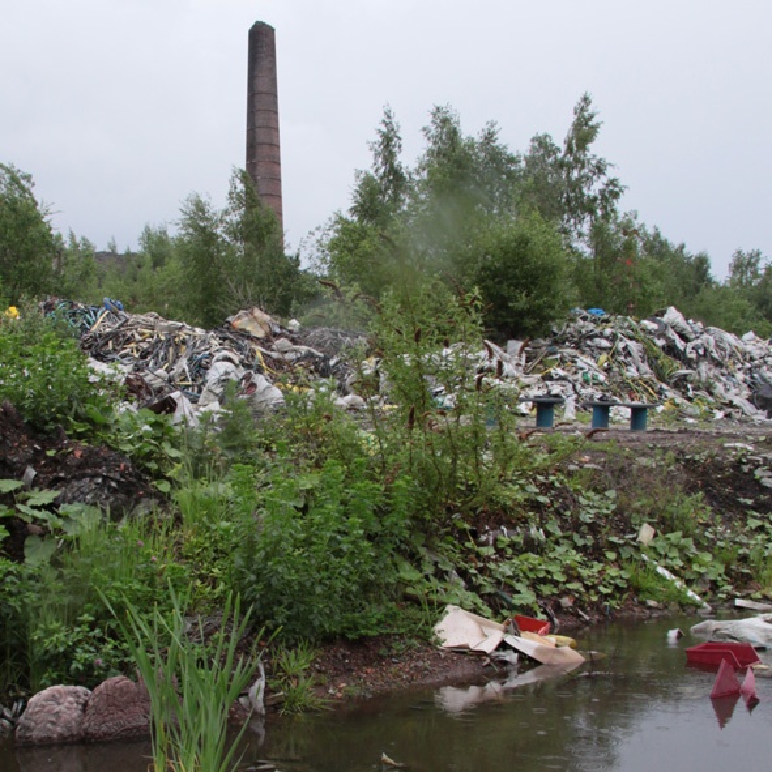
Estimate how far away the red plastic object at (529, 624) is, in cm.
553.9
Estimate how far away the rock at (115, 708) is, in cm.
386.7
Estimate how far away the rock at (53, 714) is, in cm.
381.4
